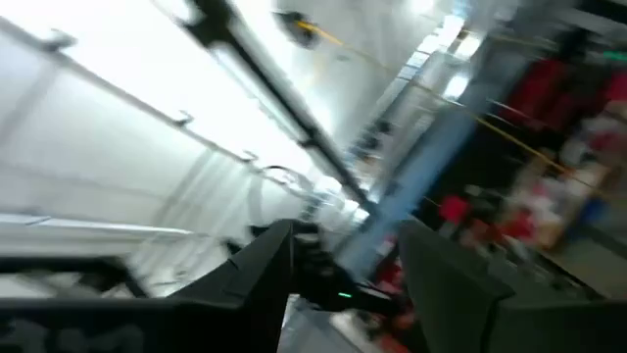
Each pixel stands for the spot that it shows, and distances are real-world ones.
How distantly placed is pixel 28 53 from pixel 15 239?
46.72 inches

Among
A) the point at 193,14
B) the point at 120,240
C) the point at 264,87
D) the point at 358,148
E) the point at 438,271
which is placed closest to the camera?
the point at 438,271

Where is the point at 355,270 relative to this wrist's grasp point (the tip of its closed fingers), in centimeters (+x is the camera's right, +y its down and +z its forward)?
(62.2, 141.3, 481.8)

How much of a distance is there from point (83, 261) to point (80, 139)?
1516 mm

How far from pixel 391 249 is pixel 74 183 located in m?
3.638

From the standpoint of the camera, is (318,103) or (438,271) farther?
(318,103)

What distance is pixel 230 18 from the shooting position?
3.930 feet

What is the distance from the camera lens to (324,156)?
2566 mm

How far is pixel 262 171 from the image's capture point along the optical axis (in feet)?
11.308

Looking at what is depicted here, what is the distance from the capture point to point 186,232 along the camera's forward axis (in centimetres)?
314.4

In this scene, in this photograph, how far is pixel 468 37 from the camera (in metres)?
4.585

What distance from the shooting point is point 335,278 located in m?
0.564

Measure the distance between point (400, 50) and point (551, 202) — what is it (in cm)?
277.8

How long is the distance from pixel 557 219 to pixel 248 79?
194.7 cm

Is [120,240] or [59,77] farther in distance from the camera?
[120,240]

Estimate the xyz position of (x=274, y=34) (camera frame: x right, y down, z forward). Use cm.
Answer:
(-31.7, -114.1, 251.1)

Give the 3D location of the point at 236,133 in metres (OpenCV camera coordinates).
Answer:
(-0.706, -0.401, 2.867)

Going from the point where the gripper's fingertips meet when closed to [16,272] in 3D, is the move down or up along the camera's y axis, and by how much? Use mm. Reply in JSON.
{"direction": "down", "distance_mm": 161}

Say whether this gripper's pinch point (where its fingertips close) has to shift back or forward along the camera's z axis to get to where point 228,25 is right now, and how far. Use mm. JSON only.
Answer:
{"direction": "forward", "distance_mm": 1099}

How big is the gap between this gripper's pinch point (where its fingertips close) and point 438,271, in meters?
0.038

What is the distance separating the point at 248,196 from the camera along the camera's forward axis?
11.671 feet

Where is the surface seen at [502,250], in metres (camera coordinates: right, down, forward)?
(1.152, 0.444, 1.929)

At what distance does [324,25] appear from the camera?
9.450ft

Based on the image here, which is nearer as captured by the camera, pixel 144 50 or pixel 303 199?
pixel 144 50

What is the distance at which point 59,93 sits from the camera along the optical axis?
1664 millimetres

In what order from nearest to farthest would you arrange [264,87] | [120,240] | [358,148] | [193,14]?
1. [193,14]
2. [264,87]
3. [120,240]
4. [358,148]

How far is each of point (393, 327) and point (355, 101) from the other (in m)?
2.641
